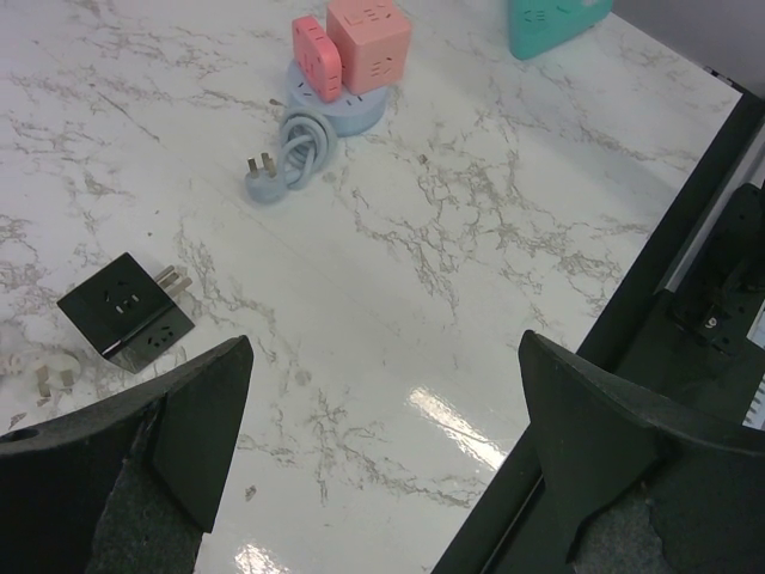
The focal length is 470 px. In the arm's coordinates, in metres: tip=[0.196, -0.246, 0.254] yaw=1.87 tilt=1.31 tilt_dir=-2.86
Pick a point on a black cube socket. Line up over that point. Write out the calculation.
Black cube socket: pixel (121, 310)
Going straight down, the gripper lands at: (360, 439)
Gap right in the picture ≈ -0.173 m
Gap up in the picture ≈ 0.077 m
Picture right, in the arm's axes = (cos(yaw), sin(yaw)) = (cos(1.87), sin(1.87)) = (-0.295, 0.956)
Picture up, in the arm's axes = (-sin(yaw), cos(yaw)) = (-0.956, -0.295)
Move = gap right · picture right + gap up · picture up = -0.173 · (-0.295, 0.956) + 0.077 · (-0.956, -0.295) = (-0.023, -0.188) m
Target = tip + move = (0.196, -0.246) + (-0.023, -0.188) = (0.173, -0.434) m
Length of the move = √((-0.023)² + (-0.188)²) = 0.189 m
Lined up before moving (within 0.02 m)? 0.189 ≥ 0.02, so no
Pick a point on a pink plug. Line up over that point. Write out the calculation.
Pink plug: pixel (317, 56)
Going straight down, the gripper lands at: (360, 439)
Gap right in the picture ≈ -0.049 m
Gap up in the picture ≈ 0.307 m
Picture right, in the arm's axes = (cos(yaw), sin(yaw)) = (cos(1.87), sin(1.87)) = (-0.295, 0.956)
Picture up, in the arm's axes = (-sin(yaw), cos(yaw)) = (-0.956, -0.295)
Move = gap right · picture right + gap up · picture up = -0.049 · (-0.295, 0.956) + 0.307 · (-0.956, -0.295) = (-0.279, -0.137) m
Target = tip + move = (0.196, -0.246) + (-0.279, -0.137) = (-0.083, -0.383) m
Length of the move = √((-0.279)² + (-0.137)²) = 0.311 m
Lined up before moving (within 0.02 m)? 0.311 ≥ 0.02, so no
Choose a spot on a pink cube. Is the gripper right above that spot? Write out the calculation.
Pink cube: pixel (371, 32)
Going straight down, the gripper lands at: (360, 439)
Gap right in the picture ≈ -0.002 m
Gap up in the picture ≈ 0.331 m
Picture right, in the arm's axes = (cos(yaw), sin(yaw)) = (cos(1.87), sin(1.87)) = (-0.295, 0.956)
Picture up, in the arm's axes = (-sin(yaw), cos(yaw)) = (-0.956, -0.295)
Move = gap right · picture right + gap up · picture up = -0.002 · (-0.295, 0.956) + 0.331 · (-0.956, -0.295) = (-0.316, -0.100) m
Target = tip + move = (0.196, -0.246) + (-0.316, -0.100) = (-0.120, -0.346) m
Length of the move = √((-0.316)² + (-0.100)²) = 0.331 m
Lined up (within 0.02 m)? 0.331 ≥ 0.02, so no
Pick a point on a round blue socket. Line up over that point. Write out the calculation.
Round blue socket: pixel (352, 114)
Going straight down, the gripper lands at: (360, 439)
Gap right in the picture ≈ -0.018 m
Gap up in the picture ≈ 0.295 m
Picture right, in the arm's axes = (cos(yaw), sin(yaw)) = (cos(1.87), sin(1.87)) = (-0.295, 0.956)
Picture up, in the arm's axes = (-sin(yaw), cos(yaw)) = (-0.956, -0.295)
Move = gap right · picture right + gap up · picture up = -0.018 · (-0.295, 0.956) + 0.295 · (-0.956, -0.295) = (-0.277, -0.104) m
Target = tip + move = (0.196, -0.246) + (-0.277, -0.104) = (-0.081, -0.350) m
Length of the move = √((-0.277)² + (-0.104)²) = 0.296 m
Lined up before moving (within 0.02 m)? 0.296 ≥ 0.02, so no
